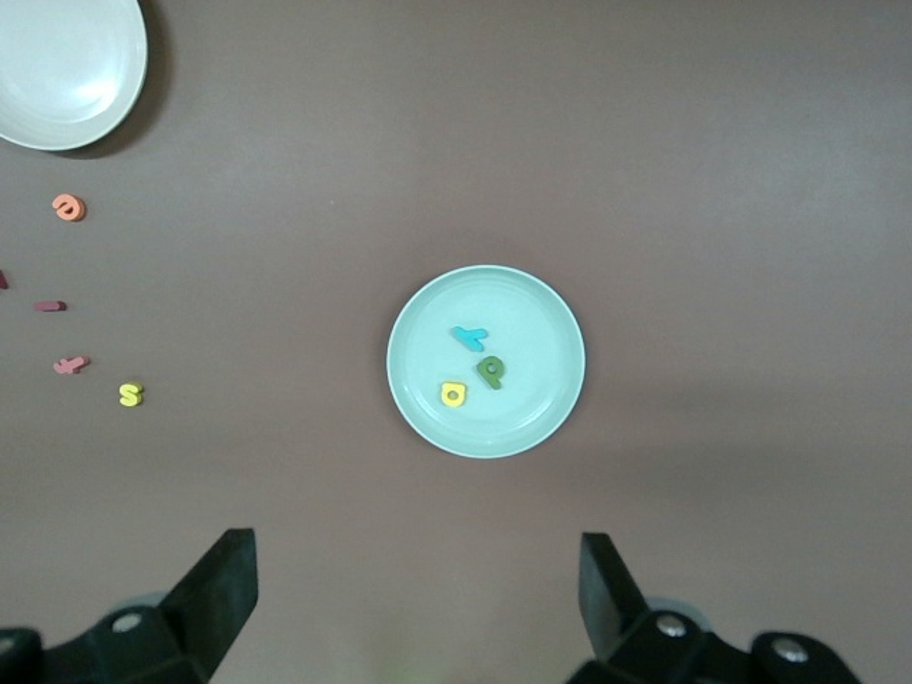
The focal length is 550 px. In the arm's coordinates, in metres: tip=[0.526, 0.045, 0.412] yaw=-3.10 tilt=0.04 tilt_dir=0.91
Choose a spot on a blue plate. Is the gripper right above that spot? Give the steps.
Blue plate: at (486, 355)
Spot straight below the gripper: (456, 342)
Error right in the image ≈ 0.031 m
Error up in the image ≈ -0.014 m
Image right, in the arm's axes = (cos(yaw), sin(yaw)) = (cos(-3.10), sin(-3.10)) = (-0.999, -0.042)
Image up, in the arm's axes = (-sin(yaw), cos(yaw)) = (0.042, -0.999)
Move = error right × image right + error up × image up = 0.031 × (-0.999, -0.042) + (-0.014) × (0.042, -0.999) = (-0.032, 0.013) m
New position = tip + move = (0.526, 0.045) + (-0.032, 0.013) = (0.494, 0.058) m
Distance to move = √((-0.032)² + 0.013²) = 0.035 m
Lined up (within 0.02 m)? 0.035 ≥ 0.02, so no
